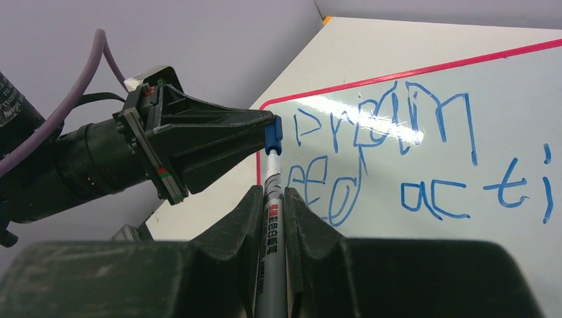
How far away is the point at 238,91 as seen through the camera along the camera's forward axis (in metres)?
0.734

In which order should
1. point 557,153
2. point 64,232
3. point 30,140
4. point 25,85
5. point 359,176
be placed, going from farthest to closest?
point 64,232 > point 25,85 > point 359,176 > point 557,153 > point 30,140

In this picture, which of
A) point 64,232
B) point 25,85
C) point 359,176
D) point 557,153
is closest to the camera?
point 557,153

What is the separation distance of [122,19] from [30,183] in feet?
1.458

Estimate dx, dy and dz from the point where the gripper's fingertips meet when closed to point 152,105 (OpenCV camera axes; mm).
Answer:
(-93, -58, 68)

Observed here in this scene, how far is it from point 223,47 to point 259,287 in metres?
0.661

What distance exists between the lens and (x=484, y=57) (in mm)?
256

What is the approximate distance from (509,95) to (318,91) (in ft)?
0.599

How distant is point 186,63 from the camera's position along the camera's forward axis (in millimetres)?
630

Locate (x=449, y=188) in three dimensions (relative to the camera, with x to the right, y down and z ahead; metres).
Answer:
(0.158, 0.028, 0.265)

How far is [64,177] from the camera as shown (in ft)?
0.674

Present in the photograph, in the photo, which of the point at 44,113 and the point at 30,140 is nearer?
the point at 30,140

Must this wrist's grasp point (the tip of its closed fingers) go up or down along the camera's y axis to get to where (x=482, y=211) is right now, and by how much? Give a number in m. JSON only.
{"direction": "down", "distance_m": 0.028}

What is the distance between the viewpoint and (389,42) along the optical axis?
596mm

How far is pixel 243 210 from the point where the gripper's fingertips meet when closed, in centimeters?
4.3

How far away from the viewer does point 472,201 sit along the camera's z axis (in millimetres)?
254

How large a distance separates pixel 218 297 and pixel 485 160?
0.279 m

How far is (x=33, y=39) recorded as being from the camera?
46.6cm

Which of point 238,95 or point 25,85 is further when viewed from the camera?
point 238,95

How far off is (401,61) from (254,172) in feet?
1.169

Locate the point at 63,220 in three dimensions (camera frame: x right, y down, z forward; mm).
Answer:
(-459, 132, 605)

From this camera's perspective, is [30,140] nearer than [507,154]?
Yes

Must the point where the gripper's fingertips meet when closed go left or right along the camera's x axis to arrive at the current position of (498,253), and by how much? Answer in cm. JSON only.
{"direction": "right", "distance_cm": 2.9}

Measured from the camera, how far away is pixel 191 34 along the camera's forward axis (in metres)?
0.612

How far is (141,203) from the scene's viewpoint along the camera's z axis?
694 mm

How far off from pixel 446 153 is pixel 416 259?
276 millimetres

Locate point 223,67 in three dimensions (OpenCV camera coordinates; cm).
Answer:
(-13.3, -21.6, 68.6)
